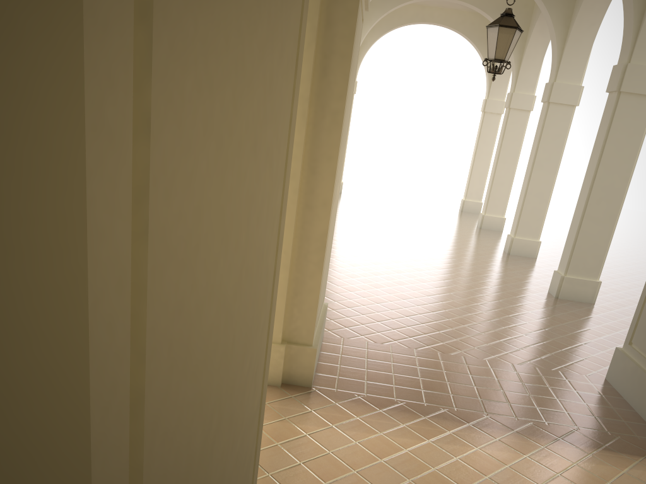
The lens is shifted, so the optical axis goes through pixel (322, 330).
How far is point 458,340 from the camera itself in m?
7.36

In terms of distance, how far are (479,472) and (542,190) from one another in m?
10.7

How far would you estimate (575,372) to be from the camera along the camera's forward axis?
683cm

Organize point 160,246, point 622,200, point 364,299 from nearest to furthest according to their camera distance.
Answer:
point 160,246
point 364,299
point 622,200

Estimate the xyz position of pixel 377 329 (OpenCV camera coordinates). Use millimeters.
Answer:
(724, -2, 7331)

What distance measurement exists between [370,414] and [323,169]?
2250mm

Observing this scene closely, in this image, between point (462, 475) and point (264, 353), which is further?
point (462, 475)

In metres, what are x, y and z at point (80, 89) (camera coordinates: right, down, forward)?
(-0.20, -0.20, 0.46)

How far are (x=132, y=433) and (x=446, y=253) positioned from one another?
41.5ft

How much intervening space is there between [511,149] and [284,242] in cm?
1390

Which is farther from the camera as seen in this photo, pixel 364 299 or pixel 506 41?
pixel 364 299

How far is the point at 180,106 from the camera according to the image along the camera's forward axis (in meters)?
0.69

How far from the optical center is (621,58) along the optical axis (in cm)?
910

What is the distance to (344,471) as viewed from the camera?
4235 millimetres

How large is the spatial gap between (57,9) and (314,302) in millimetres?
4798

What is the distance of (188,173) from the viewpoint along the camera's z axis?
30.4 inches

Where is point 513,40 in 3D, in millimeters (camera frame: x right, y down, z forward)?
(2522, -3837, 7301)

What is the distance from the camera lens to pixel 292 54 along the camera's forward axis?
1500 millimetres

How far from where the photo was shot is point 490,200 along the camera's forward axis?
17.1 metres

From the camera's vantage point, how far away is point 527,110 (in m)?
16.2

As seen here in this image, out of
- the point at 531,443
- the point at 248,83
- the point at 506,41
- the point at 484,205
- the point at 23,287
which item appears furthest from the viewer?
the point at 484,205

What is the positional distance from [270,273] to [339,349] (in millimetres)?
4812

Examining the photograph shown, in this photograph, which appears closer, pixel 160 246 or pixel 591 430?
pixel 160 246
